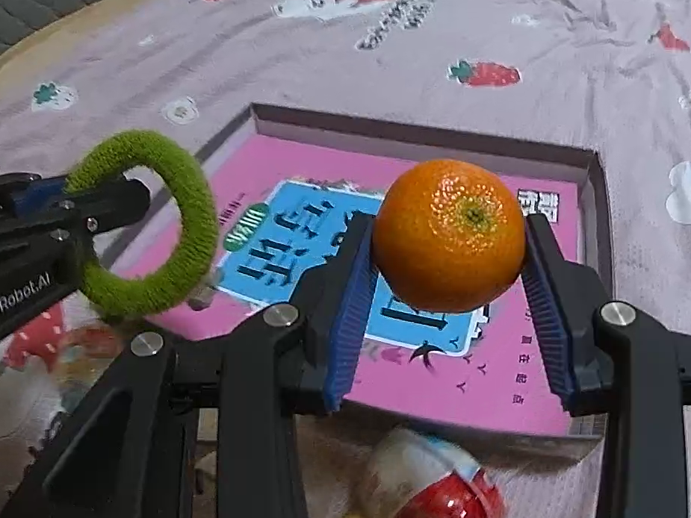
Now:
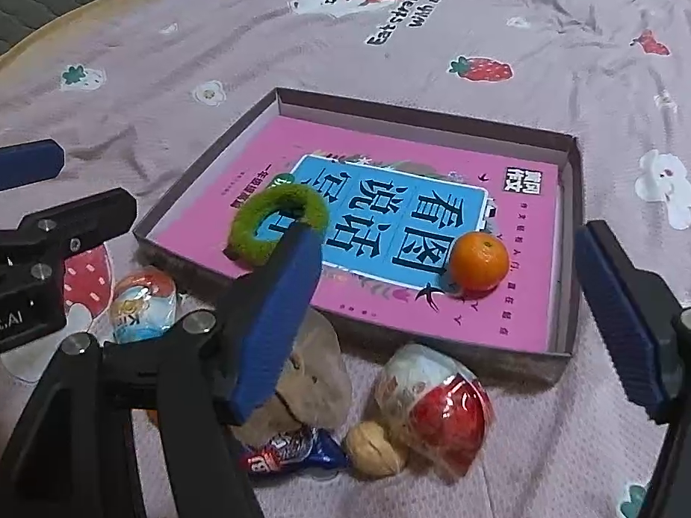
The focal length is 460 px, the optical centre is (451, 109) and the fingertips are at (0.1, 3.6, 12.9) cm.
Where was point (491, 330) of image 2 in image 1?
[502, 399]
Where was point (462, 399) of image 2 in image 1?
[459, 503]
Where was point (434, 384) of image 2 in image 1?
[424, 485]
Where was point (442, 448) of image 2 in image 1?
out of view
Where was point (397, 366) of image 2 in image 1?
[380, 459]
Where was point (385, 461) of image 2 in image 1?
out of view
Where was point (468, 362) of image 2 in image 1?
[471, 445]
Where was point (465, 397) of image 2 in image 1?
[463, 499]
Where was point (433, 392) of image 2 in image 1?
[422, 495]
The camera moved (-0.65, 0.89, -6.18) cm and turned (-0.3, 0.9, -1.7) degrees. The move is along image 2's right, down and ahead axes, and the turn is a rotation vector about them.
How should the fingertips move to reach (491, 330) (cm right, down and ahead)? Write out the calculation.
In image 1: (502, 399)
Lens distortion: too large to triangulate
Depth by eye ≈ 26.2 cm
Right of the camera ≈ 2.5 cm
Down from the camera ≈ 13.8 cm
Offset = (right, down, depth) − fingertips = (2.5, 13.8, 26.2) − (0.1, 3.6, 12.9) = (2.4, 10.2, 13.3) cm
Would closing now pinch that exact spot? no
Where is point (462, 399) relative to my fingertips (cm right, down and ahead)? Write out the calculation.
In image 1: (459, 503)
Lens distortion: too large to triangulate
Depth by eye ≈ 18.6 cm
Right of the camera ≈ 0.5 cm
Down from the camera ≈ 13.7 cm
Offset = (right, down, depth) − fingertips = (0.5, 13.7, 18.6) − (0.1, 3.6, 12.9) = (0.4, 10.1, 5.7) cm
Would closing now pinch that exact spot? no
